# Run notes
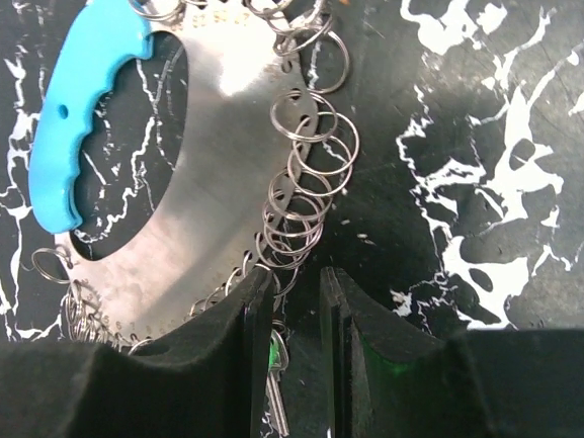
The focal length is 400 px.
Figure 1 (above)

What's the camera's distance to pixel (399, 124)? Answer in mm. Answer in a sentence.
The scene depth at pixel (399, 124) is 132 mm.

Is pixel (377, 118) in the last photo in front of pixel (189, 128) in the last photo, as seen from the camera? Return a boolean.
True

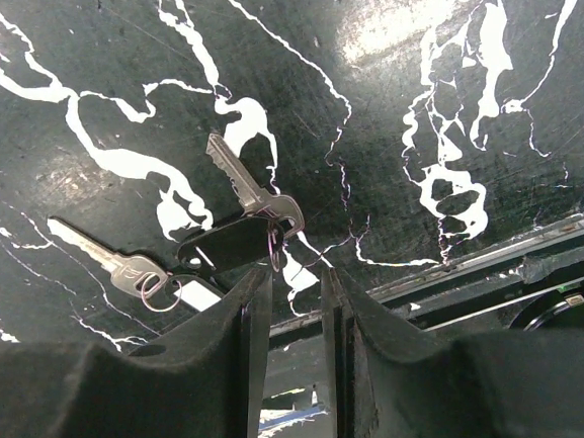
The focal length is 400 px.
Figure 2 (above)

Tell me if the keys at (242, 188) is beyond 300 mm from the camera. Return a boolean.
False

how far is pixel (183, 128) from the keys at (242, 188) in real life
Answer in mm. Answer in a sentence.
The direct distance between the keys at (242, 188) and pixel (183, 128) works out to 31 mm.

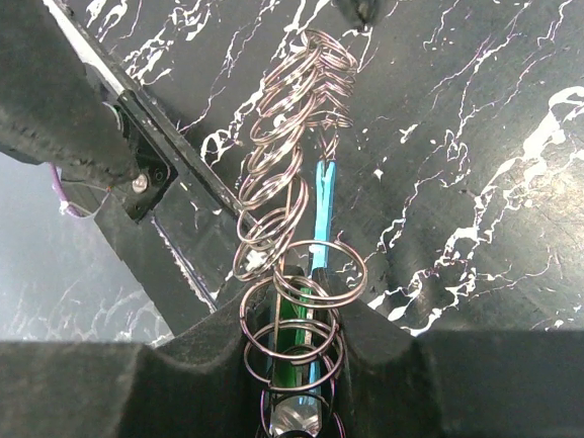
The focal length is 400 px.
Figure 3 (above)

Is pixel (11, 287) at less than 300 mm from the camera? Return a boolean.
False

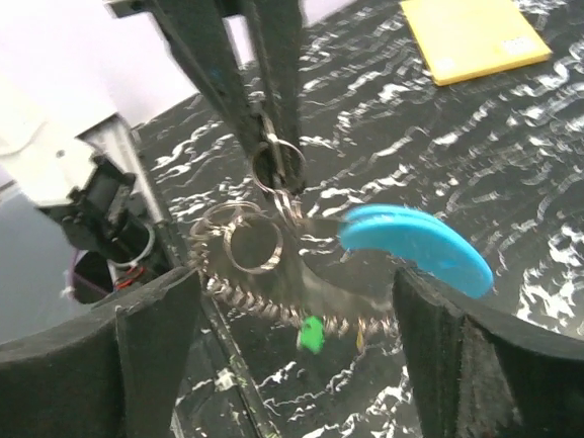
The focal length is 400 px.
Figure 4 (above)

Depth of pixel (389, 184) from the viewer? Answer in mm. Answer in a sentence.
From the lens, pixel (389, 184) is about 476 mm away.

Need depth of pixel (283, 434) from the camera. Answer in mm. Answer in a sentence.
Pixel (283, 434) has a depth from the camera of 353 mm.

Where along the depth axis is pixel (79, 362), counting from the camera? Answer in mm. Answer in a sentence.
The distance between the camera and pixel (79, 362) comes out to 68 mm.

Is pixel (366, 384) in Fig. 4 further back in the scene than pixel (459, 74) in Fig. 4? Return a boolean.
False

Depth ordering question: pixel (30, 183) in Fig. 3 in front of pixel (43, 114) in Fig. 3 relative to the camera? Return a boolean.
False

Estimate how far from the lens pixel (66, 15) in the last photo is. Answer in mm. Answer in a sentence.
In camera coordinates, pixel (66, 15) in the last photo has a depth of 592 mm.

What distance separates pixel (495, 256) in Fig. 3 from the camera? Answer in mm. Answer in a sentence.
The range from the camera to pixel (495, 256) in Fig. 3 is 245 mm.

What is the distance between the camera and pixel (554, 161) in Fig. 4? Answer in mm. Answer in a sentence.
Looking through the camera, pixel (554, 161) in Fig. 4 is about 430 mm away.

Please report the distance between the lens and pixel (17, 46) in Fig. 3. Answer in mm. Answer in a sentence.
The range from the camera to pixel (17, 46) in Fig. 3 is 91 mm.

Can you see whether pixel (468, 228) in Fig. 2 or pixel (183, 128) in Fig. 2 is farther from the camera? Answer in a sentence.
Looking at pixel (468, 228) in Fig. 2 and pixel (183, 128) in Fig. 2, the one further back is pixel (468, 228) in Fig. 2.

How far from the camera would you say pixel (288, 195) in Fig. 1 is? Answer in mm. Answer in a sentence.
The distance between the lens and pixel (288, 195) in Fig. 1 is 150 mm.

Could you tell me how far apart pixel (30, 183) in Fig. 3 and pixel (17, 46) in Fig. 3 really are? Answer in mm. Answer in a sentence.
Measured point to point, pixel (30, 183) in Fig. 3 and pixel (17, 46) in Fig. 3 are 486 mm apart.

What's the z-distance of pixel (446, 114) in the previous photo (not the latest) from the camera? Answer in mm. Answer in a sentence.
As far as I can tell, pixel (446, 114) in the previous photo (not the latest) is 266 mm from the camera.

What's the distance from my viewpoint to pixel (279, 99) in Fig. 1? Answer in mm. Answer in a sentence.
In camera coordinates, pixel (279, 99) in Fig. 1 has a depth of 144 mm.

